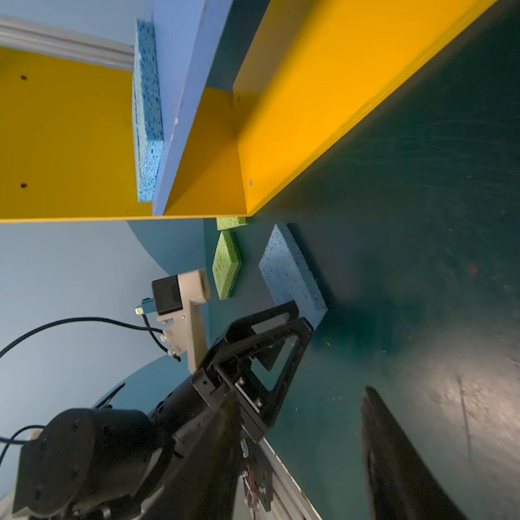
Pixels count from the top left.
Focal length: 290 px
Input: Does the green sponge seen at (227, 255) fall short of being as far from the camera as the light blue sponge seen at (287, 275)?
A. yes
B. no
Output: B.
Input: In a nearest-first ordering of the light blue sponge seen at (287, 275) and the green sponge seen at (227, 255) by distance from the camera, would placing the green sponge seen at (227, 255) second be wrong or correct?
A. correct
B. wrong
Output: A.
